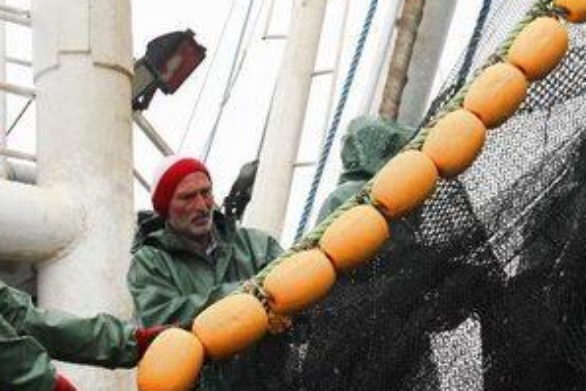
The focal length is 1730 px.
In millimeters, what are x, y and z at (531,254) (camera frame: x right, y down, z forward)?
(478, 118, 3452)

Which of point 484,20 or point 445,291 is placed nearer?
point 445,291

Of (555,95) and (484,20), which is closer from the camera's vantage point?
(555,95)

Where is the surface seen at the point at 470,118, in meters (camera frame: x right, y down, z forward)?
(0.35, -0.15, 3.41)

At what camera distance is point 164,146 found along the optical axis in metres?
7.76

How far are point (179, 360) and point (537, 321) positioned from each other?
70 cm

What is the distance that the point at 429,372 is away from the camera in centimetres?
347

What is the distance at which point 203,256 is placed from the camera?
4481 mm

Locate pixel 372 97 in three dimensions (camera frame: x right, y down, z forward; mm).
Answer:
(365, -450, 7931)

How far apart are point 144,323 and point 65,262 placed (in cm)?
208

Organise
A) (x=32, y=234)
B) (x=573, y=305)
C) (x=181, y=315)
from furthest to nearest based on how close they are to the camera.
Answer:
(x=32, y=234)
(x=181, y=315)
(x=573, y=305)

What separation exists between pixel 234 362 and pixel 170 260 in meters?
0.86

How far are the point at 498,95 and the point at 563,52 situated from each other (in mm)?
158

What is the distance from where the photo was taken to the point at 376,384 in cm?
349

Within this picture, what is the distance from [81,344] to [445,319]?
85cm

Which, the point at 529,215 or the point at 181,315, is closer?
the point at 529,215

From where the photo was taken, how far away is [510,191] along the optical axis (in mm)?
3534

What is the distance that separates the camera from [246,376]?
143 inches

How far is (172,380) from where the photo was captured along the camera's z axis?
11.1 feet

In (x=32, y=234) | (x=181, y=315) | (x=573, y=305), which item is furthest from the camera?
(x=32, y=234)

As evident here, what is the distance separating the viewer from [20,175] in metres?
7.57

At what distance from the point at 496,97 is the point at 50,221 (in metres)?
3.05

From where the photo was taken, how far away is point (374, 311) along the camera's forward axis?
3544mm
